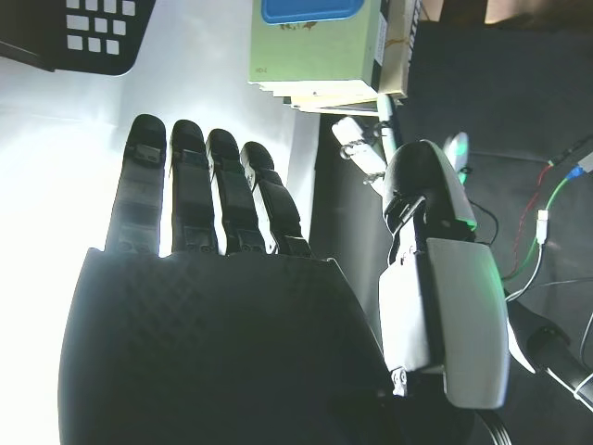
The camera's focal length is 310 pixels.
In this photo, of the point at (541, 63) and the point at (112, 129), the one closer to the camera is the point at (112, 129).
The camera is separated from the point at (242, 67) by 60.4 centimeters.
Looking through the camera, the point at (202, 90) is about 54.7 centimeters away.
